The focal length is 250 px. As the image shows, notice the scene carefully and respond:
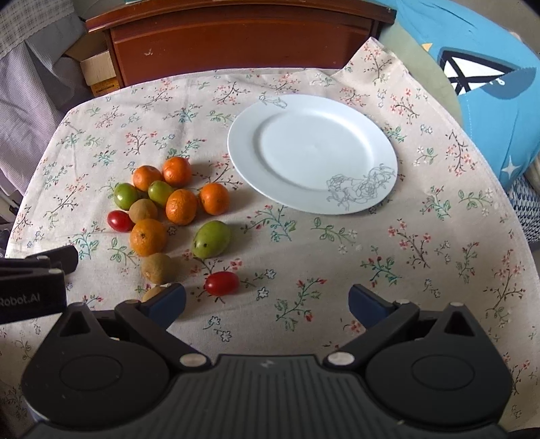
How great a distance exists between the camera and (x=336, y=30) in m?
0.305

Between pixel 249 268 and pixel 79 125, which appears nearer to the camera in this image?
pixel 249 268

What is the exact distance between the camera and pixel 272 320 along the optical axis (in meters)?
0.191

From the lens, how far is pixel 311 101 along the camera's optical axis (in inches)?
12.70

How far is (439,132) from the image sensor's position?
0.786 ft

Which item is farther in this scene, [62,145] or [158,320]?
[62,145]

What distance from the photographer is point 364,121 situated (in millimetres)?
307

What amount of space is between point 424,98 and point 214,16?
318 millimetres

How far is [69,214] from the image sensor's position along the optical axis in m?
0.232

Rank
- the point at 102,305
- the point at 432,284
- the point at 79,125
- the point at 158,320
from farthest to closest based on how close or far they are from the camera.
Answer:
the point at 79,125 > the point at 432,284 > the point at 102,305 > the point at 158,320

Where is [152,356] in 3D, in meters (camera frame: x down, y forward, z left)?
(0.034, 0.055, 0.030)

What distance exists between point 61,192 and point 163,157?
6.06 inches

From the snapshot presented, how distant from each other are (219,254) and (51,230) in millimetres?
219

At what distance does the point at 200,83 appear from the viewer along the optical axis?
1.135 ft

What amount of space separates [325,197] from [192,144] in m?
0.172

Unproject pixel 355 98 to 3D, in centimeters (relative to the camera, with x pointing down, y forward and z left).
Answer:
(-21.0, 35.3, -14.4)

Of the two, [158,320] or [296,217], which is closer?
[158,320]

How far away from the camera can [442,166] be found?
246 millimetres

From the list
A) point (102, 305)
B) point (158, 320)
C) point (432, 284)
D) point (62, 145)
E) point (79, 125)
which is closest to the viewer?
point (158, 320)

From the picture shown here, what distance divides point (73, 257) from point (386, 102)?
42.9cm

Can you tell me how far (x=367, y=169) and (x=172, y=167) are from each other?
21.6cm

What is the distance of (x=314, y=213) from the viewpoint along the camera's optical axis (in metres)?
0.244

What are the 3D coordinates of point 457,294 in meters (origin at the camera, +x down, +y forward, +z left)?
(0.070, 0.201, -0.200)
